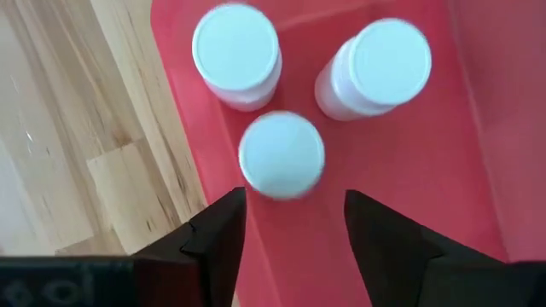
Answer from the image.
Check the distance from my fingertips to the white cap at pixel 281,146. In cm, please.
2.4 centimeters.
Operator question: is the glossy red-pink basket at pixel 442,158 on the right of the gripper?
Yes.
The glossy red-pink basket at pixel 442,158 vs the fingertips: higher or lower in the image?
Higher.
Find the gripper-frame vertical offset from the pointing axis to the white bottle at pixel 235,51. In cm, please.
Up by 5.7 centimeters.
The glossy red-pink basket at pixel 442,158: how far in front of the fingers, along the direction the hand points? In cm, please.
8.3 centimeters.
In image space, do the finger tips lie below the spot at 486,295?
No.
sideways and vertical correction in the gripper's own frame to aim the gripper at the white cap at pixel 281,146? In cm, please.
Left by 0.7 centimeters, up by 2.0 centimeters.
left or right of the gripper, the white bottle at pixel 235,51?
Left.
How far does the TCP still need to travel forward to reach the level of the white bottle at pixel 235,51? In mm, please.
23 millimeters.
